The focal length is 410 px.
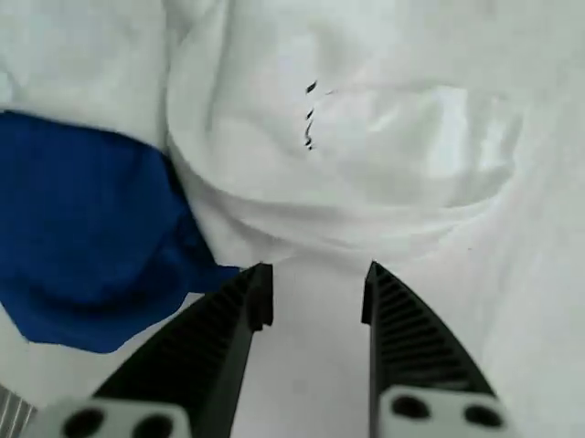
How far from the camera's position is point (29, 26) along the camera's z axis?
0.248m

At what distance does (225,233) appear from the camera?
0.208 meters

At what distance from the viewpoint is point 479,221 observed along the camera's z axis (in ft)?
0.604

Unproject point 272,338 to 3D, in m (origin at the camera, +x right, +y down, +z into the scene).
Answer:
(-0.010, 0.062, 0.213)

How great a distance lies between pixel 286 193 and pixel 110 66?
0.125 m

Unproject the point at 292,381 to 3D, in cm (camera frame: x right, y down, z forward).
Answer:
(0.0, 8.3, 21.0)

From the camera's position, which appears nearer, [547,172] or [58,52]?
[547,172]

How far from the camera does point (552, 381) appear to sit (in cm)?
17.7

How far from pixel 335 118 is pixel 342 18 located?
0.046 m

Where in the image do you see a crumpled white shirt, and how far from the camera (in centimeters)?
[366,137], 19.7 centimeters

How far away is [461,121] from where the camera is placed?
186mm

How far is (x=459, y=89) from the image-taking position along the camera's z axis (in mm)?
186

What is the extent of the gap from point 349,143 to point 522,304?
4.12 inches

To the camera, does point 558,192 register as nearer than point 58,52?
Yes

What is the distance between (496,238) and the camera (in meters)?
0.182

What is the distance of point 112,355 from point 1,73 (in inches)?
6.99

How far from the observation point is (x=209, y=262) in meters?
0.210

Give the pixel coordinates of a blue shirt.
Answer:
[83, 229]
